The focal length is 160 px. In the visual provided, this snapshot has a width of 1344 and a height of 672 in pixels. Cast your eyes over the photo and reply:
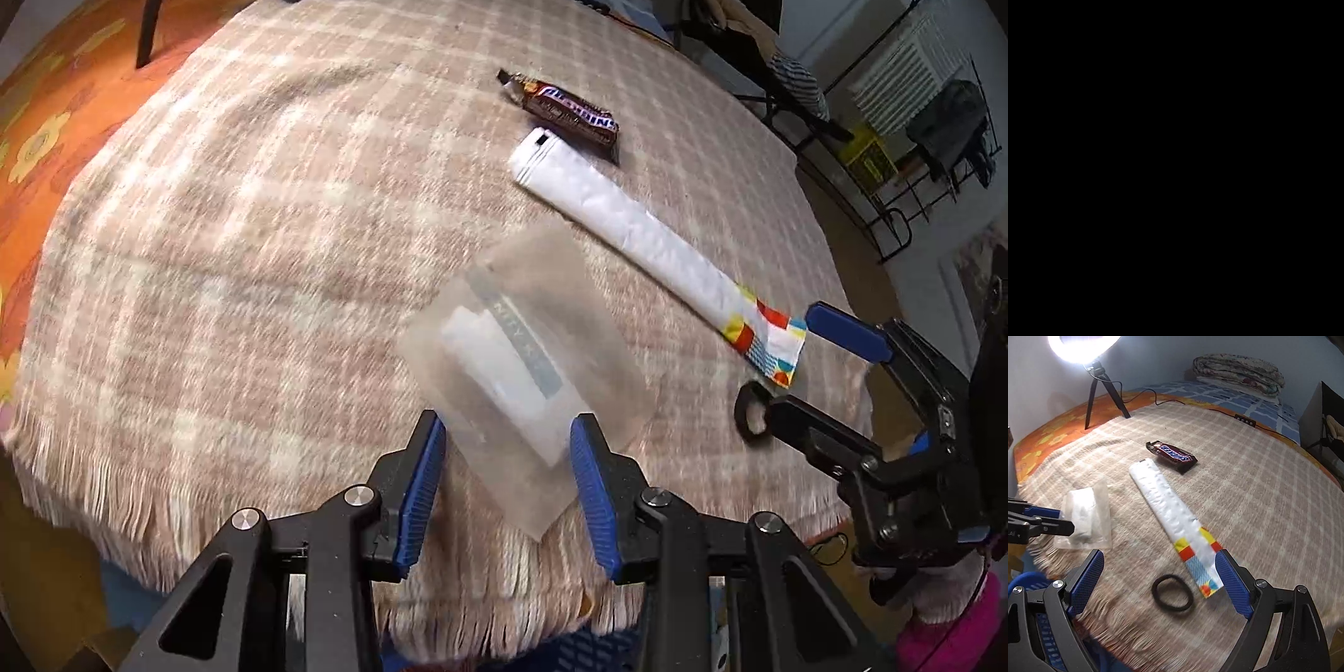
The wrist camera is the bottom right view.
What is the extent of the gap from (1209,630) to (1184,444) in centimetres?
29.2

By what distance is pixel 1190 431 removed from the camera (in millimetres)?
325

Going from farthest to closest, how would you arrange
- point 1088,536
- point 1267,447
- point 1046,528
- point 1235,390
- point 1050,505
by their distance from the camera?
point 1235,390, point 1267,447, point 1050,505, point 1088,536, point 1046,528

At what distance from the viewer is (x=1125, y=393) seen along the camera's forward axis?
64.7cm

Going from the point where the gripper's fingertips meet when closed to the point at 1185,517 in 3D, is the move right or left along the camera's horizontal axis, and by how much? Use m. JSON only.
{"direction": "right", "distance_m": 0.023}

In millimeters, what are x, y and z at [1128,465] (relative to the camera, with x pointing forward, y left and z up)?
(246, 76, 63)

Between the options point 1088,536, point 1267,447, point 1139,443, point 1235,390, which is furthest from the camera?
point 1235,390

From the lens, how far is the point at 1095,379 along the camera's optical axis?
0.942ft

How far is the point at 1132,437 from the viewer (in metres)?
0.302

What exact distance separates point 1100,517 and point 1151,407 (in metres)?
0.402

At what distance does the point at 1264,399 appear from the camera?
0.855 m

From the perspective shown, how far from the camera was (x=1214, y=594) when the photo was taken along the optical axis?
0.138 meters

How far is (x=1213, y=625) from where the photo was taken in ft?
0.391

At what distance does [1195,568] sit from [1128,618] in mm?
84

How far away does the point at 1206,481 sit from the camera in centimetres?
22.9

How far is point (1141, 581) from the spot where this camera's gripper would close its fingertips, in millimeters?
47

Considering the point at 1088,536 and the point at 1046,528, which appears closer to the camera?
the point at 1046,528

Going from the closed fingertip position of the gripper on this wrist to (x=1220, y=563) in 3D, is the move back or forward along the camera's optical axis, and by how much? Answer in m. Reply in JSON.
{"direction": "back", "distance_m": 0.026}

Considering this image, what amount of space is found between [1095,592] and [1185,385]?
118.7 cm

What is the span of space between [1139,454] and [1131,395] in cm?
55.0

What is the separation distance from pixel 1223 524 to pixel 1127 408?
491 millimetres

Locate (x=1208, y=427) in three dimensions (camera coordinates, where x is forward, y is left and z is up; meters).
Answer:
(0.342, -0.080, 0.180)

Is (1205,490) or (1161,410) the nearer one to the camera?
(1205,490)

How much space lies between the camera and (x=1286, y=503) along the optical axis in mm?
216

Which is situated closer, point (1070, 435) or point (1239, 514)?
point (1239, 514)

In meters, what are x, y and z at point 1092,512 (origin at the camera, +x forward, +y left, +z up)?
(0.189, 0.109, -0.011)

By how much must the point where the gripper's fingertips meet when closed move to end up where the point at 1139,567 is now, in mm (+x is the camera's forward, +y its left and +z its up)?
(25, 24, -26)
